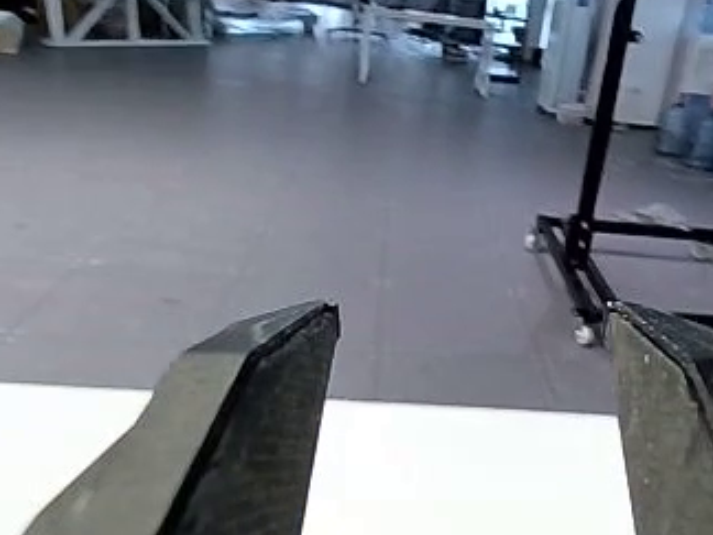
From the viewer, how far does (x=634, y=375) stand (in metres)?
0.083

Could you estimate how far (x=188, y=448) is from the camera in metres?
0.066

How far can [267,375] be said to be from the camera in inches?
3.03

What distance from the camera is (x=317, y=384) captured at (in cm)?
9.4

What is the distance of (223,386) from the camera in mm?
72

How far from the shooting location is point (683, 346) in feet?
0.233
